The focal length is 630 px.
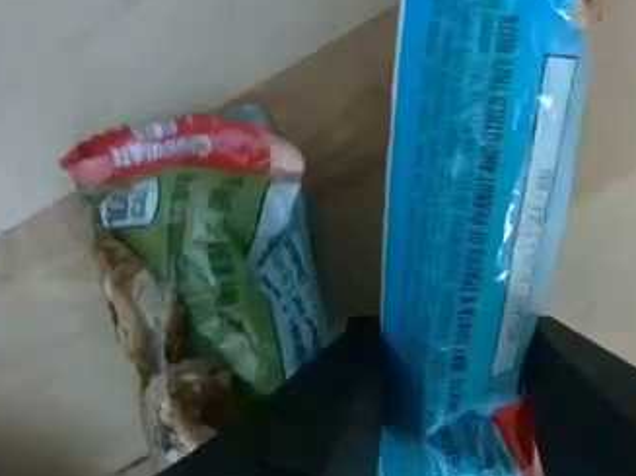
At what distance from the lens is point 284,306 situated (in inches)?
3.62

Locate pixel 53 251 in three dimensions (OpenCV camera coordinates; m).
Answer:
(-0.043, 0.002, 0.111)

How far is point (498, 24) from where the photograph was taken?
7.0 centimetres

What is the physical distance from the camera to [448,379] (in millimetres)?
86

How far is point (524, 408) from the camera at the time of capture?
91 millimetres

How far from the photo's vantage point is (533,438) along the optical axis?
0.09 metres

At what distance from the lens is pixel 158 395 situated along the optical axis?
9.8cm

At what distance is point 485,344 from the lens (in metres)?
0.08

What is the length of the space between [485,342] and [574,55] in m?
0.04

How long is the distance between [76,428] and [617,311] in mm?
100

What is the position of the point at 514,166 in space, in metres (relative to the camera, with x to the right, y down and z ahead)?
(0.024, -0.009, 0.076)

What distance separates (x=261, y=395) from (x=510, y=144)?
5.0 cm

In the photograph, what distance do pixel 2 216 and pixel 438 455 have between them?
0.08 metres

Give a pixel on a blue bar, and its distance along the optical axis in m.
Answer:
(473, 189), 0.077 m

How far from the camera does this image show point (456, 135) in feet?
0.25

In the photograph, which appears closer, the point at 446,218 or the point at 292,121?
the point at 446,218

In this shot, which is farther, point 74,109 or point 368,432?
point 74,109
